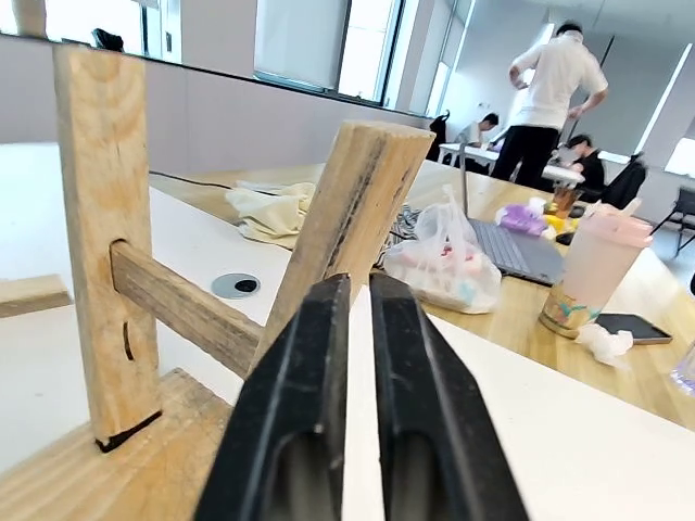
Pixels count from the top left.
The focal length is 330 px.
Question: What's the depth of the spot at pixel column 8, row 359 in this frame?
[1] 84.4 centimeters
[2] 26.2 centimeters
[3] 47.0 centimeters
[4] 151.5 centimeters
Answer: [2] 26.2 centimeters

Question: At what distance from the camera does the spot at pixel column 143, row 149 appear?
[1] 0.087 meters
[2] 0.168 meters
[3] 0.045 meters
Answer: [2] 0.168 meters

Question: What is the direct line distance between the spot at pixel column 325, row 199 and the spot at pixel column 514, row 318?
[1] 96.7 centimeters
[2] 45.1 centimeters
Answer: [2] 45.1 centimeters

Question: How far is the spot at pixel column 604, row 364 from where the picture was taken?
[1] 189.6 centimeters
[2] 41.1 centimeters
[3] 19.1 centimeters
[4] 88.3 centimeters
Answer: [2] 41.1 centimeters

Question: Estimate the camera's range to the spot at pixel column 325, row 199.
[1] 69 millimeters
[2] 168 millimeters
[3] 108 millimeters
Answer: [3] 108 millimeters

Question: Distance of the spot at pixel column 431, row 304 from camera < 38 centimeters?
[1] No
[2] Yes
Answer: [1] No

